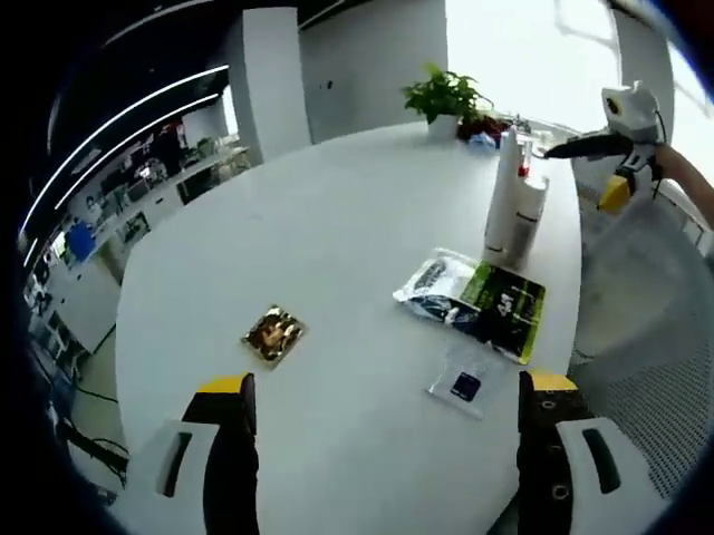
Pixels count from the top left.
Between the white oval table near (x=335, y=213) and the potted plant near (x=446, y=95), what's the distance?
About 31.3 inches.

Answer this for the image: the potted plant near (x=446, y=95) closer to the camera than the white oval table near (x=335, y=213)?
No.

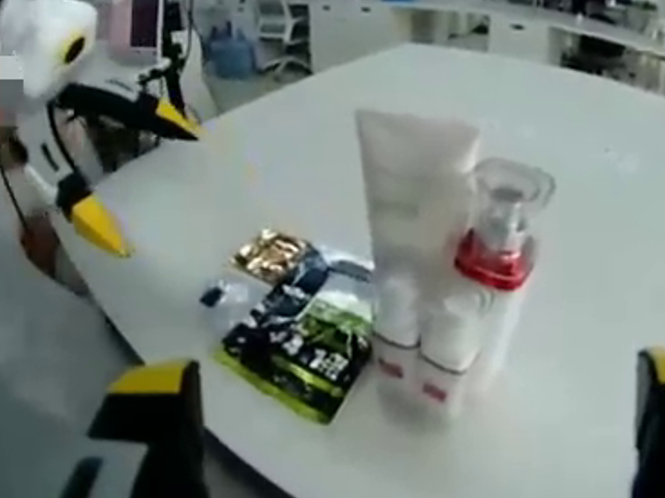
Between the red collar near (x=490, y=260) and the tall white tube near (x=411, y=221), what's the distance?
About 1.7 inches.

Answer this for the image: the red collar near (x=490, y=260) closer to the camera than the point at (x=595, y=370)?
Yes.

